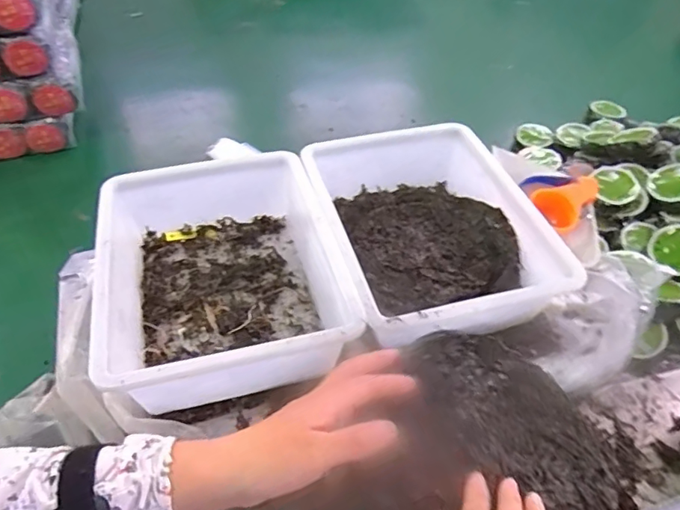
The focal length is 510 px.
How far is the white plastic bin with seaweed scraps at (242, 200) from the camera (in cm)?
67.0
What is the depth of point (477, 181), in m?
0.689
